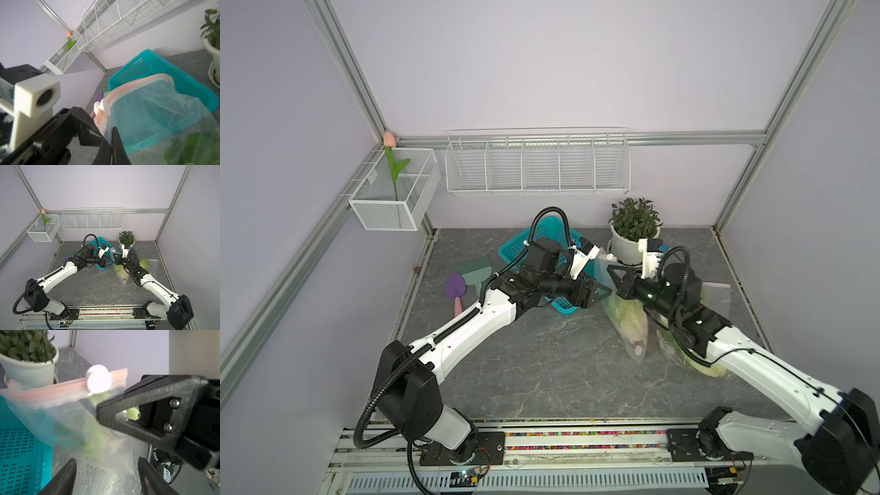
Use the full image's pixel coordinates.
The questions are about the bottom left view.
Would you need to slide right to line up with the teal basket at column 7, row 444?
No
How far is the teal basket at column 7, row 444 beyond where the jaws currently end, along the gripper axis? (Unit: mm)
About 126 mm
